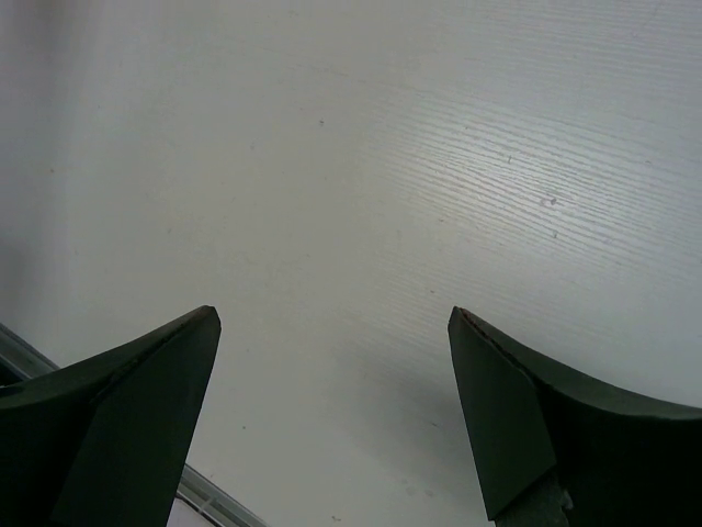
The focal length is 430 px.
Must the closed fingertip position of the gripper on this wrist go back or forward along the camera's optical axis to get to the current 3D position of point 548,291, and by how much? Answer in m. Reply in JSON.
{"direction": "forward", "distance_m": 0.134}

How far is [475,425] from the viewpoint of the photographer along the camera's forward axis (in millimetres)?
120

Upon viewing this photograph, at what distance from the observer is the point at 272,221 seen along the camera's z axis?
0.37 m

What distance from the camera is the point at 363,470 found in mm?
337

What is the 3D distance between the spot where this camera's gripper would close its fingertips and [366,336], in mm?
190

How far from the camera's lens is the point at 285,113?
365 mm

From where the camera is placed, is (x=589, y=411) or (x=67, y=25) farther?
(x=67, y=25)

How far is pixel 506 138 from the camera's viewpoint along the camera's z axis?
0.964 ft

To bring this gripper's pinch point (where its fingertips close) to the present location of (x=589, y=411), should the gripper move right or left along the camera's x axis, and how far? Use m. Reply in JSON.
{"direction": "right", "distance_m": 0.043}

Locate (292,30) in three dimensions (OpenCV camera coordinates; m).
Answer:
(-0.050, -0.204, 0.362)

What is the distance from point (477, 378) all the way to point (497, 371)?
0.055 feet

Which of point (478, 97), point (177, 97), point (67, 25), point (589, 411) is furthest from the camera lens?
point (67, 25)

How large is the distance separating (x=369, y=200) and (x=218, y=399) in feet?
0.75

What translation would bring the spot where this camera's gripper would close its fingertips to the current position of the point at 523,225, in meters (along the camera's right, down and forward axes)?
(0.123, -0.047, 0.140)

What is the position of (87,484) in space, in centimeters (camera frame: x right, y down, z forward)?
(-4.8, 3.9, 7.7)

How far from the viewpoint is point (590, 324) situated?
27.3 centimetres

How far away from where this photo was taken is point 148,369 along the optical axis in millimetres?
99

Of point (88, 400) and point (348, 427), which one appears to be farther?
point (348, 427)

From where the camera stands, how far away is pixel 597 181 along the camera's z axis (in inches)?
10.70

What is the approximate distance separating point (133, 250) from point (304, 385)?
0.766ft

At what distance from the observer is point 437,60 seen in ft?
1.03

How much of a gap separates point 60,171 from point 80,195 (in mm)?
46

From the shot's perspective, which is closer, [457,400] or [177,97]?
[457,400]

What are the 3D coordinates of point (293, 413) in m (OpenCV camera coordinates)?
(-0.049, 0.121, 0.362)

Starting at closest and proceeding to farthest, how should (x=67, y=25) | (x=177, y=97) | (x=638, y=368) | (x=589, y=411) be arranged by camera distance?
(x=589, y=411), (x=638, y=368), (x=177, y=97), (x=67, y=25)

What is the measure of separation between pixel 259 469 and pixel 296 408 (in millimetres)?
70
